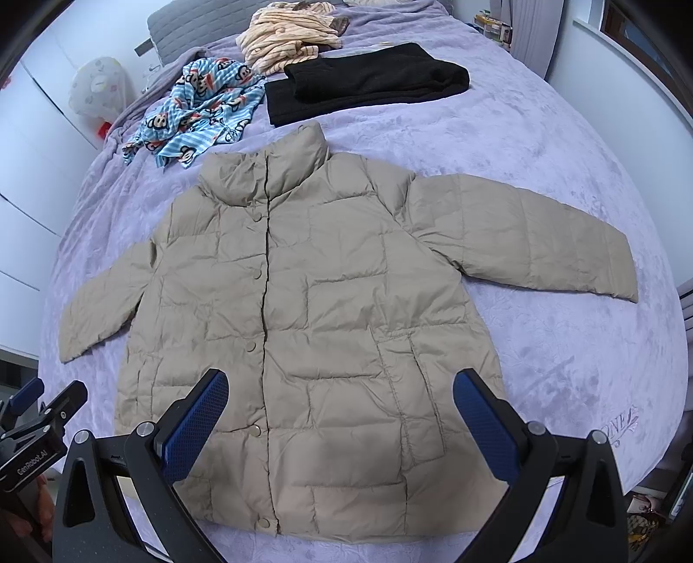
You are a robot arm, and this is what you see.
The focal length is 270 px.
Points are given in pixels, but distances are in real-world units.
**Question:** Tell me the distance between point (x=396, y=495) and point (x=158, y=261). Reply in plain English.
**Answer:** Around 47.0 centimetres, point to point.

**Question:** what is the distance from camera to point (x=158, y=261) minus the distance to point (x=503, y=254)
Reply in plain English.
**Answer:** Around 6.2 centimetres, I think.

**Question:** I need to know: is point (x=498, y=240) nearer the camera than point (x=306, y=186) is? Answer yes or no.
**Answer:** yes

